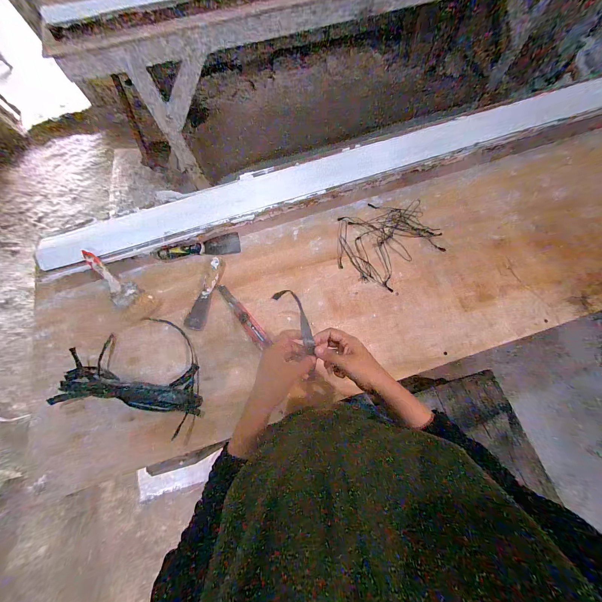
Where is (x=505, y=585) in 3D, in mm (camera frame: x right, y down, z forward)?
(189, 263, 241)

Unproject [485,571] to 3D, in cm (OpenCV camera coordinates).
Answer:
(18.0, 26.4, 25.4)

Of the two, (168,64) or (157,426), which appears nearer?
(157,426)

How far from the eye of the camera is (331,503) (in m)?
0.331

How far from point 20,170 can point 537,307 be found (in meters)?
2.823

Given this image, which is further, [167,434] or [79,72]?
[79,72]

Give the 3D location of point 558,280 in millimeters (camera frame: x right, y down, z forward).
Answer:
(565, -44, 572)

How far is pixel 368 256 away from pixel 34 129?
2588 mm

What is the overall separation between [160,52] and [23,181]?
1545 millimetres

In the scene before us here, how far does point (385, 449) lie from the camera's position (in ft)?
1.153

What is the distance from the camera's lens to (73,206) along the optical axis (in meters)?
1.662

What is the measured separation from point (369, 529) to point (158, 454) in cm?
38.6

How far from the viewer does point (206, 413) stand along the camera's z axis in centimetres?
51.2

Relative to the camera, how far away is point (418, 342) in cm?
55.5

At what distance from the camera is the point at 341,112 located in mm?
1343

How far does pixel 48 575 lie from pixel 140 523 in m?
0.429

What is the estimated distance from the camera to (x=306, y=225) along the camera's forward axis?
2.156 feet

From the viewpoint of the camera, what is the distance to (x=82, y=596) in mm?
1081

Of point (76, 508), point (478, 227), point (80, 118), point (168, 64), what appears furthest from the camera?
point (80, 118)

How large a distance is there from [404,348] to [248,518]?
404mm

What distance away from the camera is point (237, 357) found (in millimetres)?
551

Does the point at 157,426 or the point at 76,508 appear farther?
the point at 76,508

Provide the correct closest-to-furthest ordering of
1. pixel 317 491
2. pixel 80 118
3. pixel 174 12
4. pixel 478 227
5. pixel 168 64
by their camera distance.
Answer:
1. pixel 317 491
2. pixel 478 227
3. pixel 174 12
4. pixel 168 64
5. pixel 80 118
